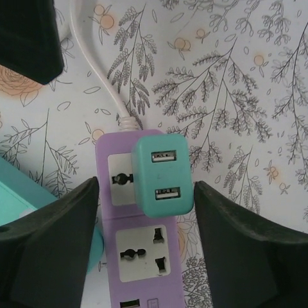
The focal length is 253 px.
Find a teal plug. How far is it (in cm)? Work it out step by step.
Location: (160, 174)
Opposite edges: (156, 135), (167, 216)
Apparent size = √((167 − 156)² + (216 − 135)²) = 82 px
Actual size ≈ 3.9 cm
Depth = focal length × actual size ÷ apparent size = 253 × 3.9 ÷ 82 = 12.0 cm
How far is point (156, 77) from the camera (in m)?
0.202
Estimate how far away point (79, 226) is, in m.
0.106
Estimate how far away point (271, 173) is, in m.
0.212
